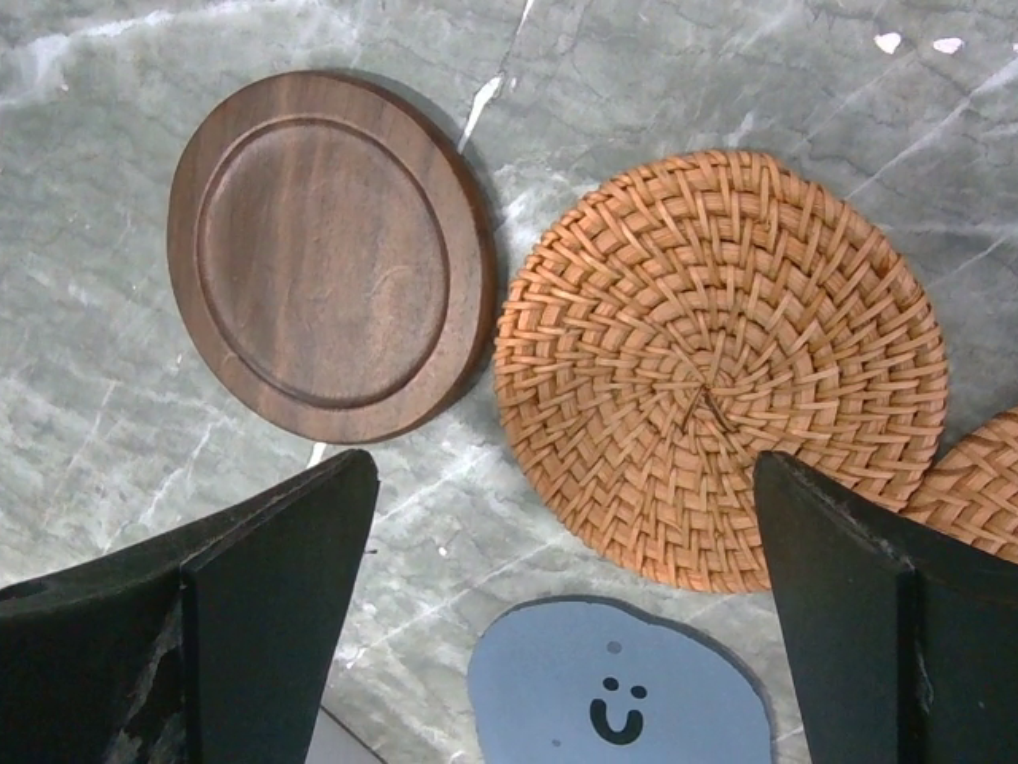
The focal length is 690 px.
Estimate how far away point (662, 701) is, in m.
0.180
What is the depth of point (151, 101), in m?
0.174
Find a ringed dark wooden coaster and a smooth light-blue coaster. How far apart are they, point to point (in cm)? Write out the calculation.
Ringed dark wooden coaster: pixel (331, 245), depth ≈ 16.6 cm
Smooth light-blue coaster: pixel (603, 688), depth ≈ 18.3 cm
Gap in the image plane ≈ 13.2 cm
Depth gap = 18.3 - 16.6 = 1.7 cm
Straight-line distance = sqrt(gap in the image plane^2 + depth gap^2) = sqrt(13.2^2 + 1.7^2) = 13.3 cm
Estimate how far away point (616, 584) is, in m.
0.177
